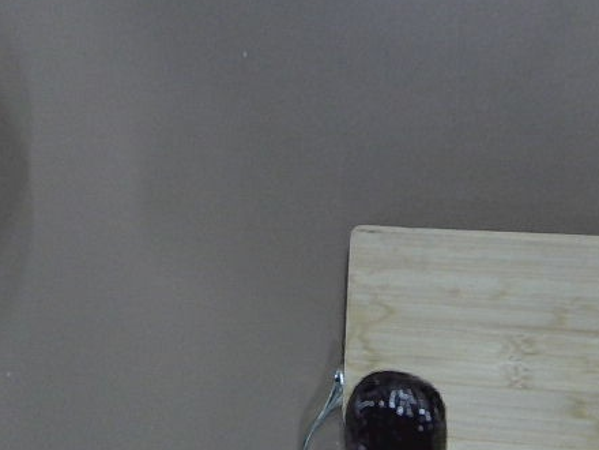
Relative to the camera, the point at column 402, row 83 sits at a depth of 279mm.
The picture puts the point at column 456, row 207 at a depth of 276mm.
Seen from the camera, the point at column 63, row 262 lies at a depth of 310mm.
The point at column 433, row 149 has a depth from the camera of 277mm.
Taking depth into account, the point at column 37, row 198 and the point at column 508, row 377 are 231mm apart.
